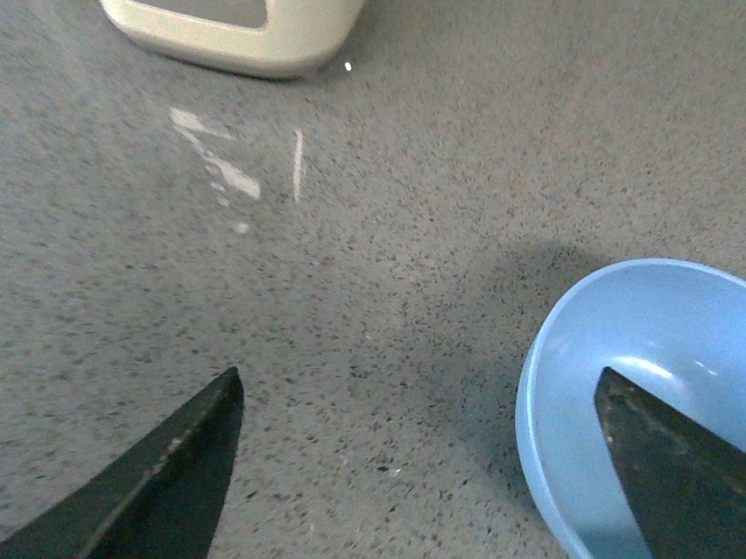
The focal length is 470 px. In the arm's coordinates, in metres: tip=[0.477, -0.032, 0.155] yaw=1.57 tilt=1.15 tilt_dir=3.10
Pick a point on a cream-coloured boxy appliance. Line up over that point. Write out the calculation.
Cream-coloured boxy appliance: at (254, 37)
Where the gripper would land: (363, 491)
Gap right in the image: about -0.070 m
Gap up in the image: about 0.214 m
Image right, in the arm's axes = (cos(yaw), sin(yaw)) = (cos(1.57), sin(1.57)) = (0.001, 1.000)
Image up, in the arm's axes = (-sin(yaw), cos(yaw)) = (-1.000, 0.001)
Move = gap right * image right + gap up * image up = -0.070 * (0.001, 1.000) + 0.214 * (-1.000, 0.001) = (-0.214, -0.070) m
New position = tip + move = (0.477, -0.032) + (-0.214, -0.070) = (0.263, -0.102) m
Distance to move = sqrt((-0.214)^2 + (-0.070)^2) = 0.225 m
Lined up already (within 0.02 m)? 0.225 >= 0.02, so no
